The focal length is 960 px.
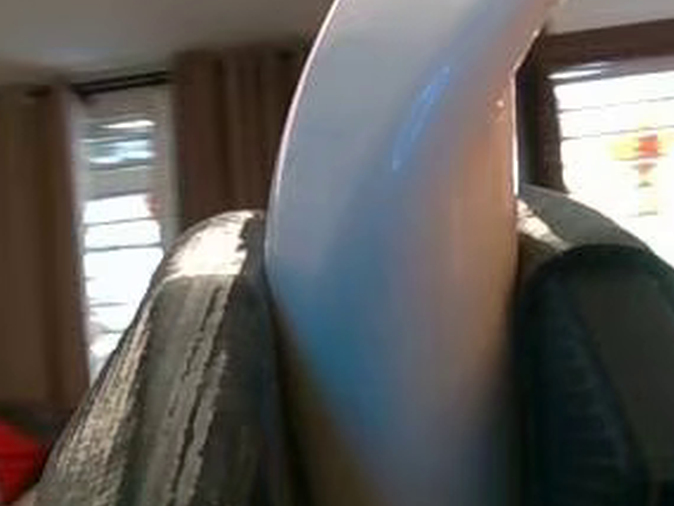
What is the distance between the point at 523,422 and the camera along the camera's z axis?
7.8 cm

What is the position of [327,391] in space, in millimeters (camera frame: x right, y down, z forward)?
(-1, 10, 74)

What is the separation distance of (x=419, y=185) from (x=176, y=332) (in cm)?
2.0

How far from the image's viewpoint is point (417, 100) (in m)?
0.07

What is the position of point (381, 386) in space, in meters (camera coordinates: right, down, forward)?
(0.003, 0.010, 0.073)

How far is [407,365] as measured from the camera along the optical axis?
7.3cm

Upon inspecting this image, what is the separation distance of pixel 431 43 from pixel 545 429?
3.0 centimetres

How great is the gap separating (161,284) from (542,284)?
29mm

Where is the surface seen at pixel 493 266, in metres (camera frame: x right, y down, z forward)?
(0.012, 0.001, 0.073)

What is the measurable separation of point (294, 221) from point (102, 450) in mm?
23

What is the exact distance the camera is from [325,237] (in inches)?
2.83

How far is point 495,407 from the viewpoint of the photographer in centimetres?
7.6

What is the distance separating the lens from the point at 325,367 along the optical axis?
74 millimetres

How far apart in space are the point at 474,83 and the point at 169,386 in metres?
0.03

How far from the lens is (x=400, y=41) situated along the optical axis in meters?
0.07

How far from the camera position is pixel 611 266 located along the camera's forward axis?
0.240 feet

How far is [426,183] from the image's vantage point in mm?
69

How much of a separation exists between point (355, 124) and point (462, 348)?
0.02 metres
